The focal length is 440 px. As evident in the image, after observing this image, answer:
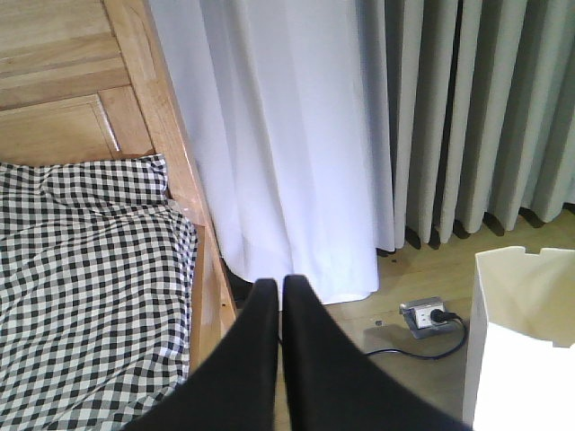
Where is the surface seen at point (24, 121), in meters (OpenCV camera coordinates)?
(-0.481, -0.142, 0.853)

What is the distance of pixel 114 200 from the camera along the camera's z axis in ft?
2.900

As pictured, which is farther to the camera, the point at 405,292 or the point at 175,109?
the point at 405,292

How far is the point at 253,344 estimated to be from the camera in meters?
0.070

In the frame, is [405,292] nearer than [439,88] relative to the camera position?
No

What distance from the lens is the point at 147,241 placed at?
2.545 feet

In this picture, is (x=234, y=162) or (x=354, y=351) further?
(x=234, y=162)

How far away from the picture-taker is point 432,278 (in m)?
1.397

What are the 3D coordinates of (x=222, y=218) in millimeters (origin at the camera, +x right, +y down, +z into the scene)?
(-139, 55, 1103)

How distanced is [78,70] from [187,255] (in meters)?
0.390

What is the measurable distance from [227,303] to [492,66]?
3.010 feet

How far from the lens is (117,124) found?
88.1 cm

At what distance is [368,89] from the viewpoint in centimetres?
107.6

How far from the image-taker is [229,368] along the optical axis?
0.068 metres

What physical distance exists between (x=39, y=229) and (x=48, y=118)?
0.709 ft

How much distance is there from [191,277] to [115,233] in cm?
15.6

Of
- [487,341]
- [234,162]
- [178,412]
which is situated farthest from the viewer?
[234,162]

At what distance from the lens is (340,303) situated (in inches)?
53.50

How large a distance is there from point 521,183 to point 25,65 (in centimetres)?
133.0

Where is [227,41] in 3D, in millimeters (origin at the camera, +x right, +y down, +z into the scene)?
(-105, -320, 927)

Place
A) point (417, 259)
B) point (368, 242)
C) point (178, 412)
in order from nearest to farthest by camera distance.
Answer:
point (178, 412) → point (368, 242) → point (417, 259)

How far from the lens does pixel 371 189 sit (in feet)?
3.942

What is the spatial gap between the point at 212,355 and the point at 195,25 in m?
0.950
